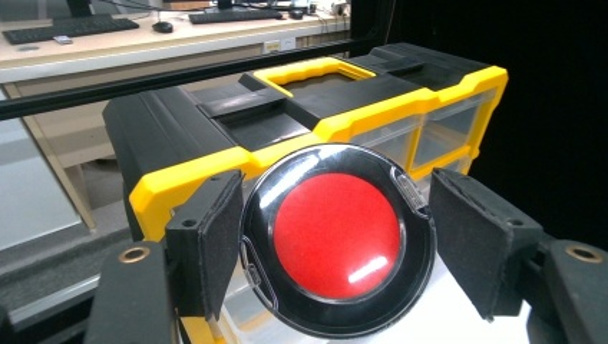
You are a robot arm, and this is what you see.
dist the spot at (73,52) to the round red-and-black disc at (337,238)? Use cm. 133.7cm
dist the spot at (125,155) to the spot at (574,288)? Use cm. 22.4cm
dist the spot at (349,49) to the spot at (128,17)? Use cm. 107.5cm
dist the spot at (575,59) to the spot at (9,184)? Use cm. 170.0cm
At what distance from the camera does the round red-and-black disc at (337,238) appear? Use cm. 8.3cm
How far from the camera would you say the spot at (574,288) is? Use cm. 5.3cm
Seen from the camera, which is farther off, the spot at (9,184) or the spot at (125,155)? the spot at (9,184)
Depth reading at the spot at (128,17)? Use cm. 143.9cm
